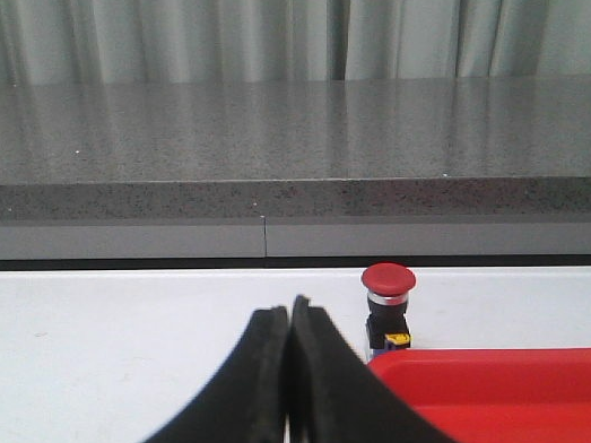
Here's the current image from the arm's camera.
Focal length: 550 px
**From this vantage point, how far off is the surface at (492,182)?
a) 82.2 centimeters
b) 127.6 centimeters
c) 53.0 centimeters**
c

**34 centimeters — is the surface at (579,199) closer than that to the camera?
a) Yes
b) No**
b

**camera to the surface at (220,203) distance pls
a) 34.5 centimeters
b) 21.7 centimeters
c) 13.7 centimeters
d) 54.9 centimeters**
d

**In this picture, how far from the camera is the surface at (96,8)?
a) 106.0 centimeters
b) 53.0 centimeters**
a

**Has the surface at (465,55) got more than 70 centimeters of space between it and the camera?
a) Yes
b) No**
a

